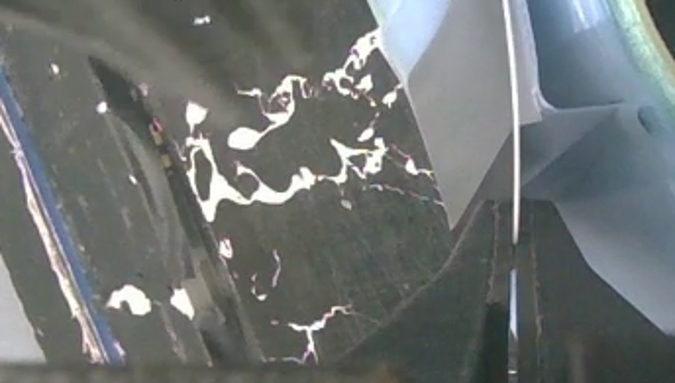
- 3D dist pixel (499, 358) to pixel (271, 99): 18.0 cm.
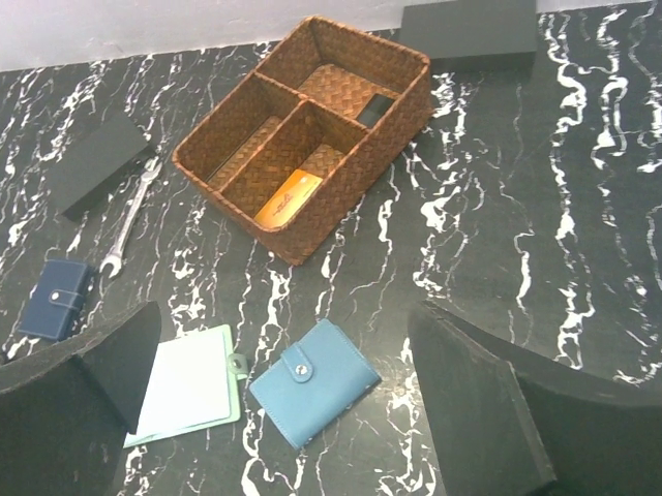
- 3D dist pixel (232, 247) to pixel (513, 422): 48.1 cm.
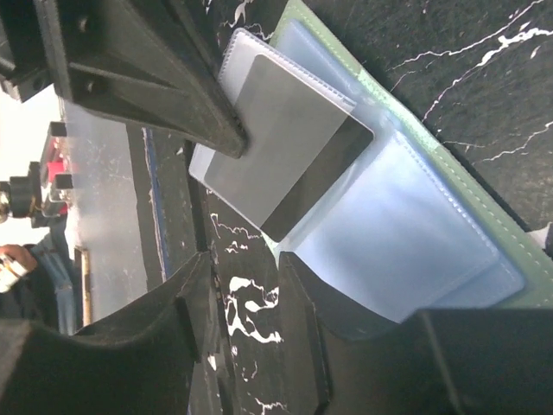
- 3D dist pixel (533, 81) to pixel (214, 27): 19.5 cm.
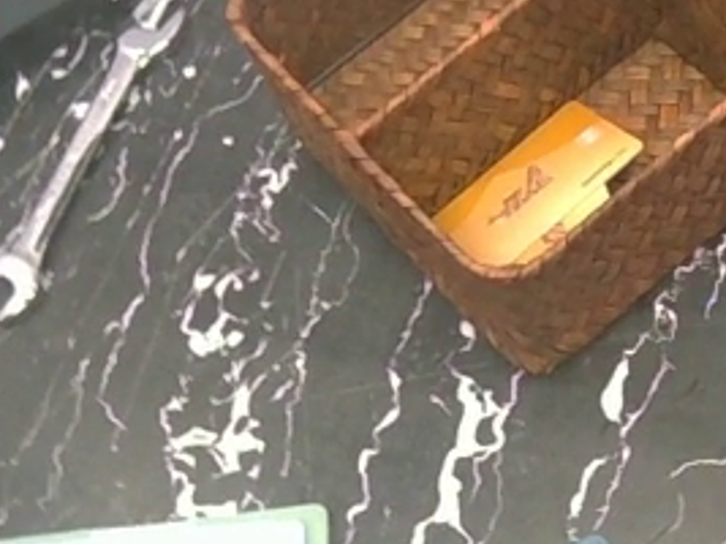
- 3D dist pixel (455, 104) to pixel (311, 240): 9.8 cm.
